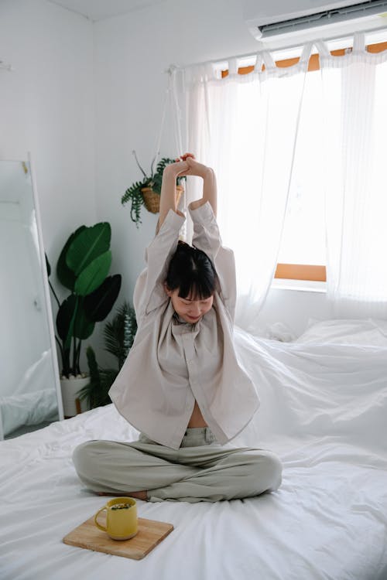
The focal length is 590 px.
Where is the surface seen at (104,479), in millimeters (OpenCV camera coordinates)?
(-258, 552, 1727)

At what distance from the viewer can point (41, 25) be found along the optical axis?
11.0 feet

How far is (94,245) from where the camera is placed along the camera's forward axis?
350cm

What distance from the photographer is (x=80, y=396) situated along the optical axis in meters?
3.49

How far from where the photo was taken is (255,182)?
3.09 m

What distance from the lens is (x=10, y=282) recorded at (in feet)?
9.93

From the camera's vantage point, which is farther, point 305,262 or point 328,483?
point 305,262

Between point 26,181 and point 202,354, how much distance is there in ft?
5.86

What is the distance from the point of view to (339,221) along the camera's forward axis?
2.86m

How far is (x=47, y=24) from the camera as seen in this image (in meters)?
3.41

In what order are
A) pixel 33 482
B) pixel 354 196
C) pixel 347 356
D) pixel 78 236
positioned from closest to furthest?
pixel 33 482 → pixel 347 356 → pixel 354 196 → pixel 78 236

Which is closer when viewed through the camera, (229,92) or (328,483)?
(328,483)

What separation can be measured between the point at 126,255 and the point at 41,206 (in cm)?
60

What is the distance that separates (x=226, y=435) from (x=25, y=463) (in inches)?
27.1

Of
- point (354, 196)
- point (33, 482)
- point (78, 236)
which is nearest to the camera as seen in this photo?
point (33, 482)

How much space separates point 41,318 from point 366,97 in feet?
6.44

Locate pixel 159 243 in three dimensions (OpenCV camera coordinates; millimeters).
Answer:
(-103, -141, 1812)

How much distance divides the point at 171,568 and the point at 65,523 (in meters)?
0.37

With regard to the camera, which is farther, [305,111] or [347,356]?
[305,111]

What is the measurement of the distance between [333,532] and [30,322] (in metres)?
2.06

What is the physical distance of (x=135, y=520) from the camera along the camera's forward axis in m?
1.42

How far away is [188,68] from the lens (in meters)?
3.27

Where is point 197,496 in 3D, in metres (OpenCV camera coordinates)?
(0.01, 0.59, 1.69)
